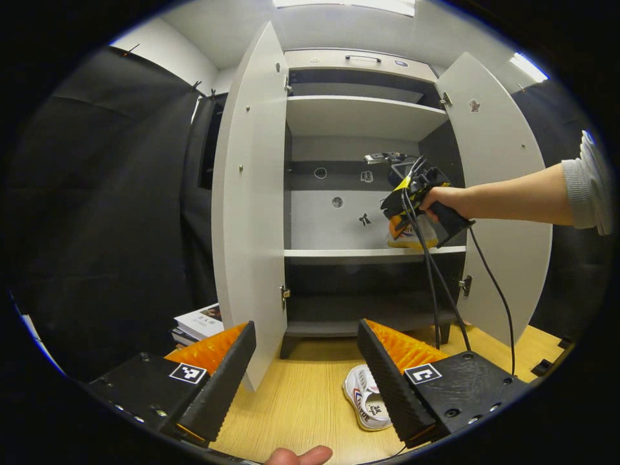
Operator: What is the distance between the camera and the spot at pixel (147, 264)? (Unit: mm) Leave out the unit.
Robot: 632
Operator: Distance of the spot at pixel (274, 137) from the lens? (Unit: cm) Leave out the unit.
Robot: 34.4
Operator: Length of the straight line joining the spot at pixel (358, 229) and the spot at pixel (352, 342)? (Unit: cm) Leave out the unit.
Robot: 41.6
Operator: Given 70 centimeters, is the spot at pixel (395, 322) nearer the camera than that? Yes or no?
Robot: Yes
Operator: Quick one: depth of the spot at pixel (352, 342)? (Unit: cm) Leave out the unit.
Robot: 51.0
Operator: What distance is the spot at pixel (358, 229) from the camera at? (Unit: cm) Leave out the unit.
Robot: 68.9
